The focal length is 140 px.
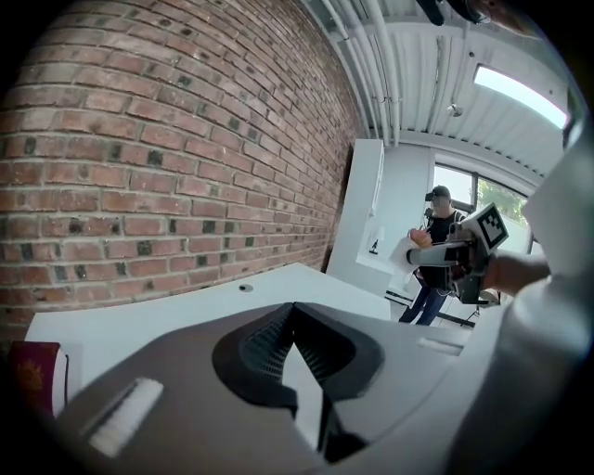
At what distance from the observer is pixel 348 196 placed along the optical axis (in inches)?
48.20

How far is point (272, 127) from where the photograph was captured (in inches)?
19.05

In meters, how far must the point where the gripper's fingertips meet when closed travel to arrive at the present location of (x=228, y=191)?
0.444

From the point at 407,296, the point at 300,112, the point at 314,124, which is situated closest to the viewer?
the point at 300,112

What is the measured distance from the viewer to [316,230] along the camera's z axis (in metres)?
1.058

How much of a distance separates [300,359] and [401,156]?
2955 millimetres

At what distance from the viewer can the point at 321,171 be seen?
89.1cm

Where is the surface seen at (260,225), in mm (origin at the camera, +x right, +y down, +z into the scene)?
(-149, -42, 592)

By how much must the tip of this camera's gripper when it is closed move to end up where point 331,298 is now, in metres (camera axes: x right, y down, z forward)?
(0.158, 0.229, 0.475)

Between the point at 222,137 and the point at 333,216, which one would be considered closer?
the point at 222,137

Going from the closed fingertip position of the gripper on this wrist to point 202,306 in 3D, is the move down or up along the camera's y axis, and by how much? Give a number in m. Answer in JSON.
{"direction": "down", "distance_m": 0.165}

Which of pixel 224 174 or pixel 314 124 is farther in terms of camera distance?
pixel 314 124

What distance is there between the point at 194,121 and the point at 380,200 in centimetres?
252.0

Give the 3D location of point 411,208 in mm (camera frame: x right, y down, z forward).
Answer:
(1893, -443, 1863)

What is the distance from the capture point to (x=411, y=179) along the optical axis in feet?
6.012

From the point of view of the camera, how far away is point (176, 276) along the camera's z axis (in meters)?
0.351

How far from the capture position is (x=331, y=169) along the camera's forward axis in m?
1.010

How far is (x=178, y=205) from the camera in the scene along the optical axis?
1.042 ft

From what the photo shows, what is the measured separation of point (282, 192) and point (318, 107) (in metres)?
0.619

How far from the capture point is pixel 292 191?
2.324ft

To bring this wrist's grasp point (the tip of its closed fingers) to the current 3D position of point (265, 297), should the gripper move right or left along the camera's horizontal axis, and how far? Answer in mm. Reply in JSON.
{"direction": "left", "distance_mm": 118}

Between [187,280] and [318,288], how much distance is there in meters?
0.552

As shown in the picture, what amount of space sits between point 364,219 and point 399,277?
1600 mm

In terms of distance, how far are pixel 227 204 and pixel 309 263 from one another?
84.3cm

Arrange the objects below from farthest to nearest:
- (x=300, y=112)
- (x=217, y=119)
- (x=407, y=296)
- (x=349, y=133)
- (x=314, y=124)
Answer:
(x=349, y=133) → (x=407, y=296) → (x=314, y=124) → (x=300, y=112) → (x=217, y=119)

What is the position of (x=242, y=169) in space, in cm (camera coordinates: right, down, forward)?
(-18.4, -23.4, 44.9)

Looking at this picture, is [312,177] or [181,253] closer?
[181,253]
